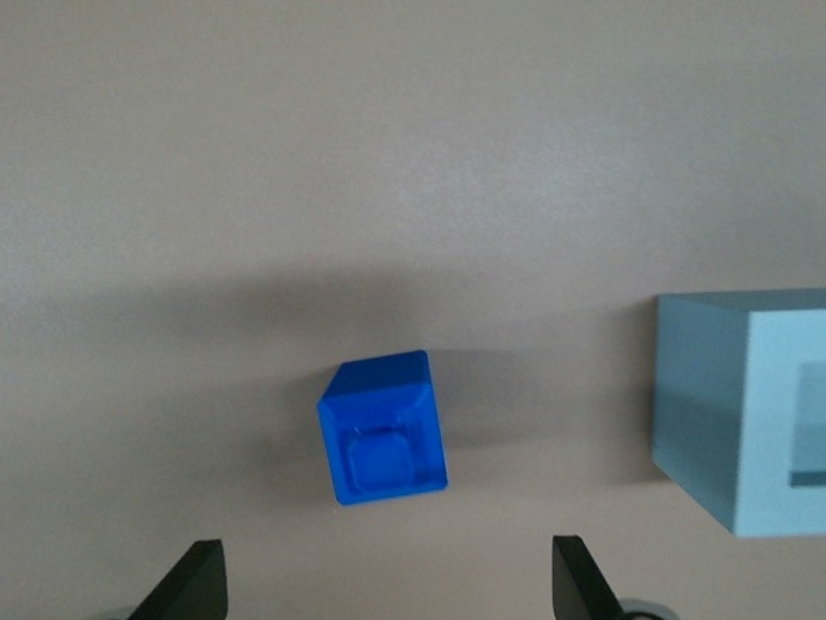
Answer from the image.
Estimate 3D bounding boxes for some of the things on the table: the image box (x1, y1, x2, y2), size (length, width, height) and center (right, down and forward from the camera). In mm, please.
- blue cube: [318, 351, 448, 505], [48, 45, 70], [-12, 46, 244] mm

